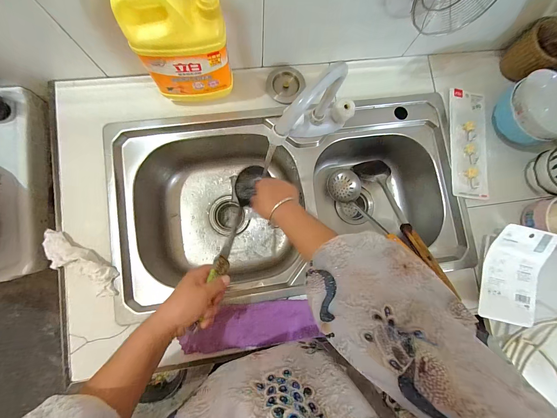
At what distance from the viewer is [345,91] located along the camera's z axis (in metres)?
0.608

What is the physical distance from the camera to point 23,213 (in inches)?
20.06

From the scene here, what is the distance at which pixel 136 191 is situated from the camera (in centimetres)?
54.0

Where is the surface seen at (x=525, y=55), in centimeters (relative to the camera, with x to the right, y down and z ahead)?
(53.1, -33.1, 55.0)

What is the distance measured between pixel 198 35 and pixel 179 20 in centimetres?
3.1

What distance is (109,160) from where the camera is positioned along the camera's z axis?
0.516m

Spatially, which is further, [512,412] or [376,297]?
[376,297]

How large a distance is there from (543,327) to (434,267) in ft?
0.905

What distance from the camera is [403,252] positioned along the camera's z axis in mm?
353

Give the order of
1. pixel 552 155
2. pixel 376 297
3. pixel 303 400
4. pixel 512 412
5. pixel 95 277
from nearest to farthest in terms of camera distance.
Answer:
pixel 512 412
pixel 303 400
pixel 376 297
pixel 95 277
pixel 552 155

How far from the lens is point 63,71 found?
0.561 metres

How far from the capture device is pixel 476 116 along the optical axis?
1.932 feet

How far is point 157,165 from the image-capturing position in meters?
0.582

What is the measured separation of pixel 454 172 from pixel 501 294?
0.261 metres

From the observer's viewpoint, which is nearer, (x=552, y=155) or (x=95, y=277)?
(x=95, y=277)

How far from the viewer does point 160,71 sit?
1.429 feet

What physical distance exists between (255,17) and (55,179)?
512 mm

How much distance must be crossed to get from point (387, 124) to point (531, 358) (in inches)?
22.85

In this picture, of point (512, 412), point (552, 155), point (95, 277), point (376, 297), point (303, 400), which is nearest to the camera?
point (512, 412)

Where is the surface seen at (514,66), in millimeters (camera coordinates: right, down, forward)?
(530, -321, 575)

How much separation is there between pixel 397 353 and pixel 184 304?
0.261 m

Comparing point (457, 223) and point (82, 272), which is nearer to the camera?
point (82, 272)

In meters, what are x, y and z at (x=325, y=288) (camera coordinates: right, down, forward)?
(0.064, 0.107, 0.344)
